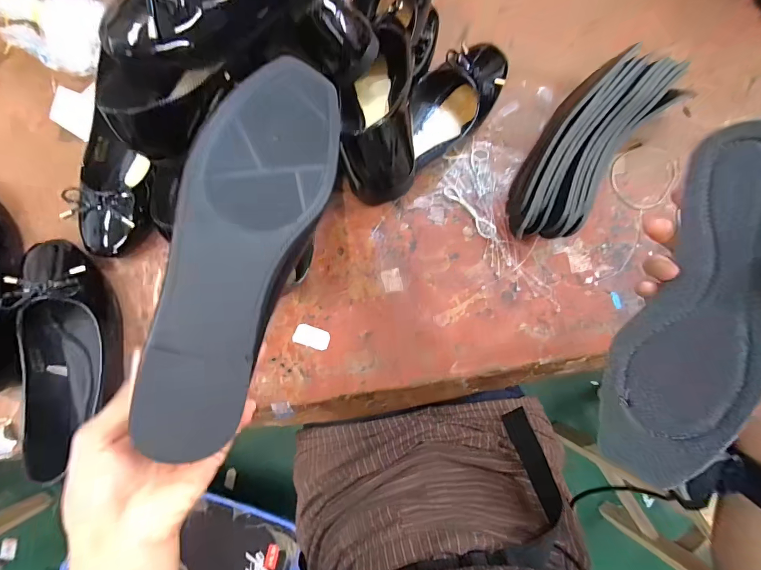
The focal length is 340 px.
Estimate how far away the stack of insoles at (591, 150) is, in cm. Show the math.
Edges: (654, 59), (515, 237)
Actual size ≈ 25.6 cm
Size in the image = √((654 − 515)² + (237 − 59)²) = 226 px
Depth = focal length × actual size / size in the image = 340 × 25.6 / 226 = 38.5 cm
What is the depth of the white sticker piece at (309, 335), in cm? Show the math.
Edges: (294, 331), (329, 343)
Actual size ≈ 4.2 cm
Size in the image = √((329 − 294)² + (343 − 331)²) = 37 px
Depth = focal length × actual size / size in the image = 340 × 4.2 / 37 = 38.6 cm
